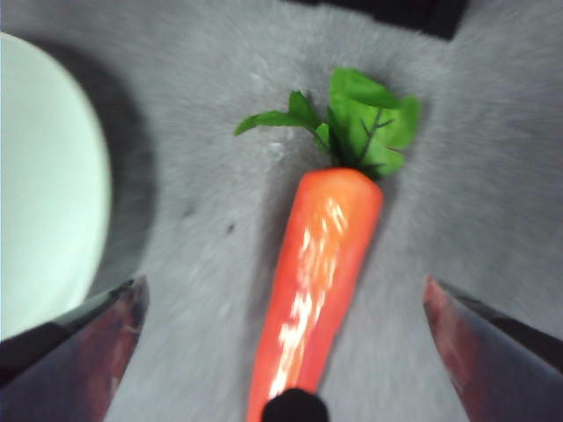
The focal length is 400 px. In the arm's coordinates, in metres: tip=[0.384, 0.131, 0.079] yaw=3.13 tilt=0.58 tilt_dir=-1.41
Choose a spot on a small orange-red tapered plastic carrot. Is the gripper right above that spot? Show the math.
Small orange-red tapered plastic carrot: at (317, 255)
Where the gripper would land: (295, 286)
Error right in the picture ~ 0.009 m
Error up in the picture ~ 0.012 m
Picture right, in the arm's axes = (cos(yaw), sin(yaw)) = (cos(3.13), sin(3.13)) = (-1.000, 0.012)
Picture up, in the arm's axes = (-sin(yaw), cos(yaw)) = (-0.012, -1.000)
Move = error right * picture right + error up * picture up = 0.009 * (-1.000, 0.012) + 0.012 * (-0.012, -1.000) = (-0.009, -0.012) m
Target = tip + move = (0.384, 0.131) + (-0.009, -0.012) = (0.375, 0.119) m
Distance to move = sqrt((-0.009)**2 + (-0.012)**2) = 0.015 m
Lined up (within 0.02 m)? 0.015 < 0.02, so yes
